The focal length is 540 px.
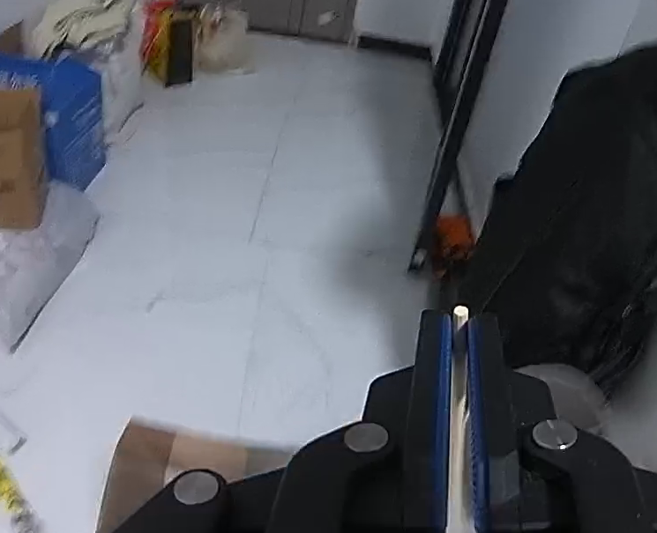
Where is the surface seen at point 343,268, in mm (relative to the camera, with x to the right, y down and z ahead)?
(34, 4, 1239)

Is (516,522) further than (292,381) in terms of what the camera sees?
No

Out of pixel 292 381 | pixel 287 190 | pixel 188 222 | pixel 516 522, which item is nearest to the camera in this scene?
pixel 516 522

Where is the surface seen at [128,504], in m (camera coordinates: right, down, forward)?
(-0.165, 0.186, 0.379)

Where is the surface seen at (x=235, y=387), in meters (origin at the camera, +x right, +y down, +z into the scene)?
(-0.176, 0.220, 0.972)

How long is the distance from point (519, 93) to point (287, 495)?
1191 mm

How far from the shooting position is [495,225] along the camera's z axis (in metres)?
0.678

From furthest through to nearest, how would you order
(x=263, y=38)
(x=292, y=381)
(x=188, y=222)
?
(x=263, y=38)
(x=188, y=222)
(x=292, y=381)

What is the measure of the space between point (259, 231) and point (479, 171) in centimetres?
58.2

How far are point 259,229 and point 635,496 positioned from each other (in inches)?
49.87

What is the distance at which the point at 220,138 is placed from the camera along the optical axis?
1586 mm

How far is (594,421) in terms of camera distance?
1.002ft

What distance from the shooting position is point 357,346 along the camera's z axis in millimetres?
1077

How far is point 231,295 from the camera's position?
1136mm

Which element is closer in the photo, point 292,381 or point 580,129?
point 580,129

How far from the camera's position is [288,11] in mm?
2280

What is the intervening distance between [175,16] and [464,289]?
1437 millimetres

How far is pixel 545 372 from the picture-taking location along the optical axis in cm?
30.7

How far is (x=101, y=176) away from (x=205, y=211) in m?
0.321

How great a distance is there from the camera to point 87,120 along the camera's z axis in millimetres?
1219

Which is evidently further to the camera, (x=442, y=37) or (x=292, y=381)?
(x=442, y=37)

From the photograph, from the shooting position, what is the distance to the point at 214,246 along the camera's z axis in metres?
1.239

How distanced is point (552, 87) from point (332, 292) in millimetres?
623
